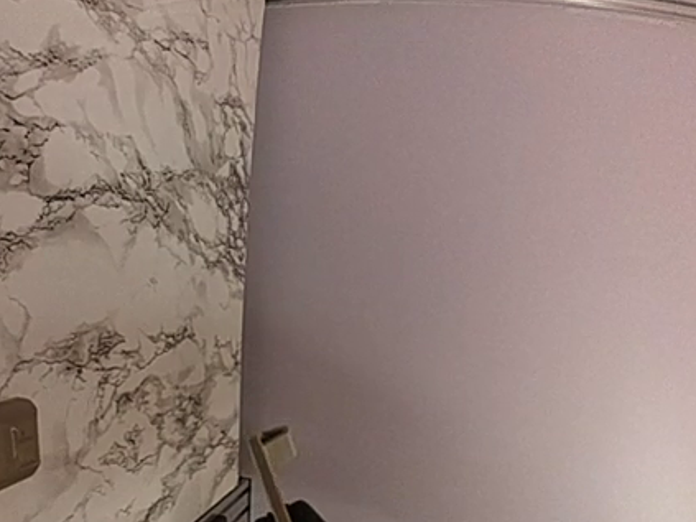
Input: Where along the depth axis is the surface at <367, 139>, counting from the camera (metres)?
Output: roughly 0.766 m
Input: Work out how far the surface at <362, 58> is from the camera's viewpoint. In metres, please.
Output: roughly 0.779 m
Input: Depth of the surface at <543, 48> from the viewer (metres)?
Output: roughly 0.745 m
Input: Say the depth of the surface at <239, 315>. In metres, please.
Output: roughly 0.700 m
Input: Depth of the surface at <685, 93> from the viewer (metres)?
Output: roughly 0.711 m
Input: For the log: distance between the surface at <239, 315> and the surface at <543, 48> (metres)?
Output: roughly 0.575 m
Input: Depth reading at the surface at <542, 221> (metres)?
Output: roughly 0.723 m
